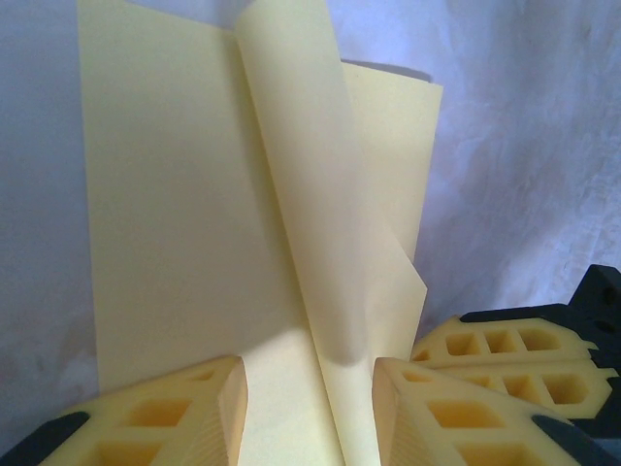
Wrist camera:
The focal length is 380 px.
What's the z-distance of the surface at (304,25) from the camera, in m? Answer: 0.071 m
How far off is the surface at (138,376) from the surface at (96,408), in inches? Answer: 0.4 in
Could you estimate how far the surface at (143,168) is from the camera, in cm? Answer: 6.8 cm
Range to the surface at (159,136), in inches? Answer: 2.7 in
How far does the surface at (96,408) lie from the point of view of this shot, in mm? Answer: 66 mm
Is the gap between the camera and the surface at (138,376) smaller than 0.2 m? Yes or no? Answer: Yes
